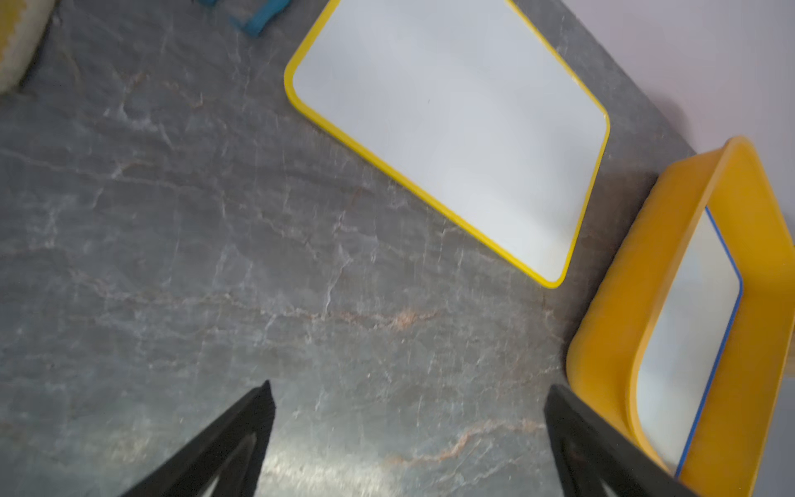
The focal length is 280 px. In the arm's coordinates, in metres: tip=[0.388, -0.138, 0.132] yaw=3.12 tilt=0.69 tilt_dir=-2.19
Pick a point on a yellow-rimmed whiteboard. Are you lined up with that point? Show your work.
Yellow-rimmed whiteboard: at (437, 83)
Where the gripper would land if lowered straight down: (333, 334)
Offset right in the picture ≈ 0.082 m
Offset up in the picture ≈ 0.190 m
Picture right, in the arm's axes = (cos(yaw), sin(yaw)) = (cos(3.12), sin(3.12)) = (-1.000, 0.022)
Picture up, in the arm's axes = (-sin(yaw), cos(yaw)) = (-0.022, -1.000)
Move = offset right × picture right + offset up × picture up = 0.082 × (-1.000, 0.022) + 0.190 × (-0.022, -1.000) = (-0.086, -0.188) m
New position = tip + move = (0.388, -0.138) + (-0.086, -0.188) = (0.302, -0.326) m
Length of the move = √((-0.086)² + (-0.188)²) = 0.207 m
Lined up (within 0.02 m)? 0.207 ≥ 0.02, so no
